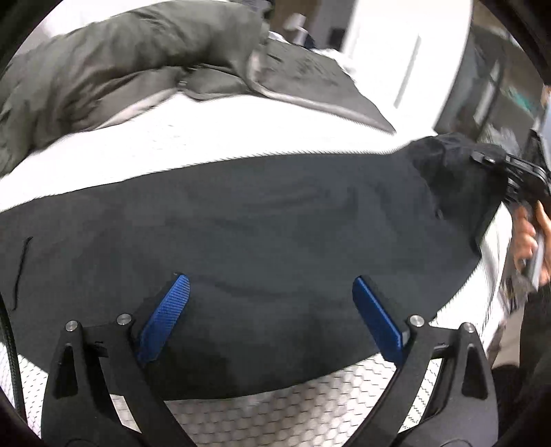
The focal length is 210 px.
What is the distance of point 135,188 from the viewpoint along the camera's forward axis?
0.23 m

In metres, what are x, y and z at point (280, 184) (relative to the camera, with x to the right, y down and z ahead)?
(0.013, -0.046, 0.268)

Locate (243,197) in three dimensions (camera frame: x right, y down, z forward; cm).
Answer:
(-3.1, -2.6, 24.4)

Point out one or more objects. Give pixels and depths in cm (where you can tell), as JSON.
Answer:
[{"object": "white bed", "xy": [241, 138], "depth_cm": 42.0}, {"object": "grey garment", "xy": [121, 62]}]

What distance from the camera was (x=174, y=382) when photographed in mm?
110

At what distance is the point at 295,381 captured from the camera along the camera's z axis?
13.0cm

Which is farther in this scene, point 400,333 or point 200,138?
point 200,138

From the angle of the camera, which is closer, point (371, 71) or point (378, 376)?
point (378, 376)

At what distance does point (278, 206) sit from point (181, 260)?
121mm

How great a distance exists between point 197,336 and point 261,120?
490 millimetres

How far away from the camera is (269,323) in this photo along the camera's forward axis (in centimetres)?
15.5

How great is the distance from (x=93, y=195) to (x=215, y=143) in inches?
9.82

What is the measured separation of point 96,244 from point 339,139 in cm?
53.8

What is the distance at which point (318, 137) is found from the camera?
1.593 ft

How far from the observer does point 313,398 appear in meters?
0.12

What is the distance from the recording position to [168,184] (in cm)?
24.2

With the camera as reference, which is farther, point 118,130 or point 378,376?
point 118,130

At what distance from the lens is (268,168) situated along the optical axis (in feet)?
0.94
